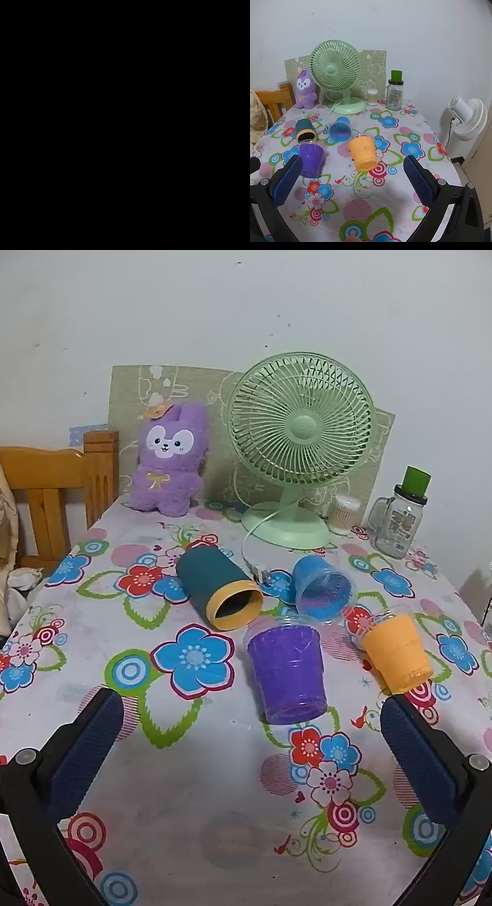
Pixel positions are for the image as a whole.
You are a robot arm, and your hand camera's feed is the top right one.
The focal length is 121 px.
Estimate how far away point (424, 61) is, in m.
0.537
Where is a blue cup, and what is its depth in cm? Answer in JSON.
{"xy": [340, 129], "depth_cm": 41.5}
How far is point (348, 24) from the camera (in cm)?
48.1
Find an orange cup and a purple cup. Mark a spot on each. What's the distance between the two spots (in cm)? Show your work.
Orange cup: at (363, 154), depth: about 27.2 cm
Purple cup: at (311, 158), depth: about 26.0 cm
Gap in the image plane: about 12.2 cm
Depth gap = 27.2 - 26.0 = 1.2 cm
Straight-line distance = sqrt(gap in the image plane^2 + depth gap^2) = sqrt(12.2^2 + 1.2^2) = 12.3 cm
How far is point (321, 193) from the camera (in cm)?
23.7
